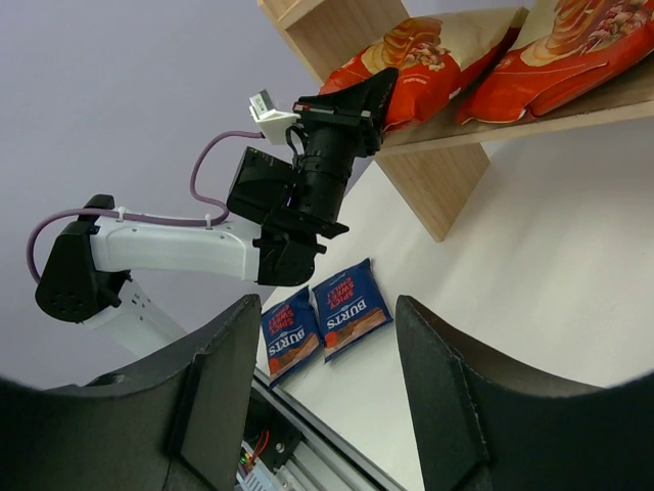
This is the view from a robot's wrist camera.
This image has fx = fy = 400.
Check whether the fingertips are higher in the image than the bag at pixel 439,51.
no
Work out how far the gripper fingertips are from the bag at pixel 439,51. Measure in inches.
15.2 inches
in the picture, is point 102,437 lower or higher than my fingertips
lower
